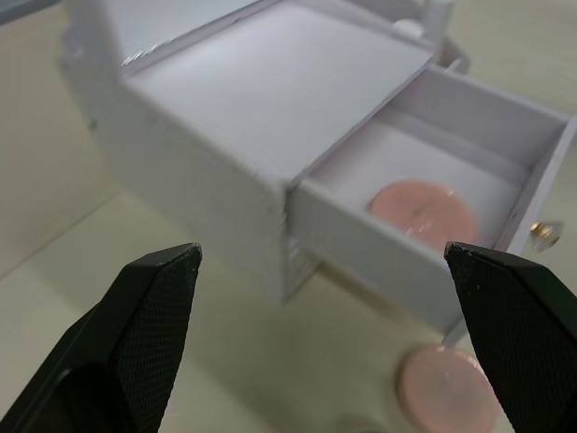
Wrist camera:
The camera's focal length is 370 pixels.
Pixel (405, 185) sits 21 cm from the camera.
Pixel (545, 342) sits 6 cm from the camera.
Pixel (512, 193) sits 23 cm from the camera.
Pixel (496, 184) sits 23 cm from the camera.
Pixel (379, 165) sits 24 cm from the camera.
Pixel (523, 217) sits 17 cm from the camera.
